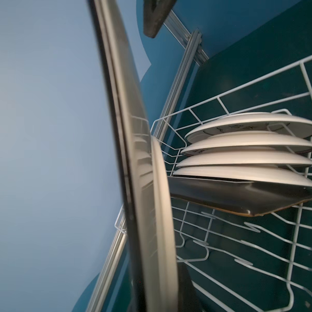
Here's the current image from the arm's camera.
front-most of the black square plate at (239, 197), point (283, 168) = black square plate at (239, 197)
foreground pick, point (239, 161) vs point (78, 225) = point (239, 161)
range to point (89, 57) (cm) = 53.0
depth separation point (259, 175) to point (3, 181) (cm) = 22.6
